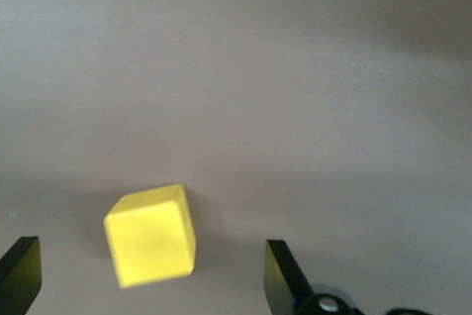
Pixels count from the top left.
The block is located 0.088 m from the end effector's fingertips.
